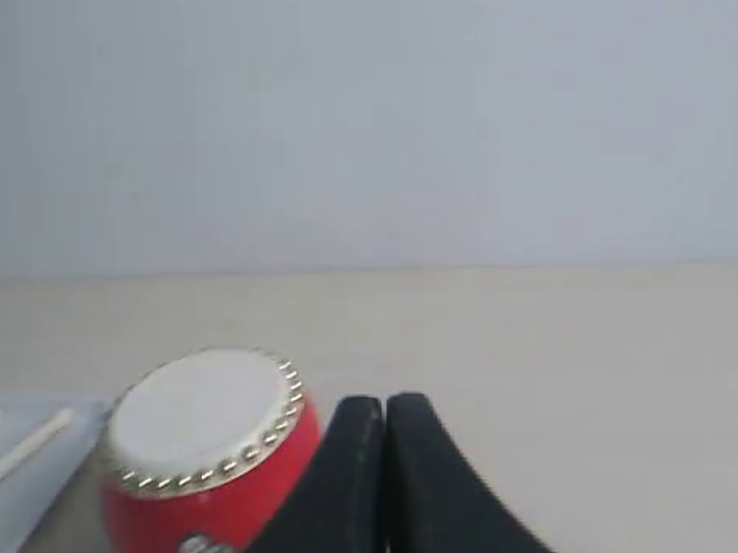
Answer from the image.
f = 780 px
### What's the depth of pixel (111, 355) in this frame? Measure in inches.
28.1 inches

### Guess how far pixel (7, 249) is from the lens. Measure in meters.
0.834 meters

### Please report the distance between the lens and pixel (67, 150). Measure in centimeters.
75.4 centimeters

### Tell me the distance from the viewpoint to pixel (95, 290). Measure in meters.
0.822 meters

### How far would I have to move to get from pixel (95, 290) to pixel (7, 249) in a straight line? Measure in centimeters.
10.8 centimeters

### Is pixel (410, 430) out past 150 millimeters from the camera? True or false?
False

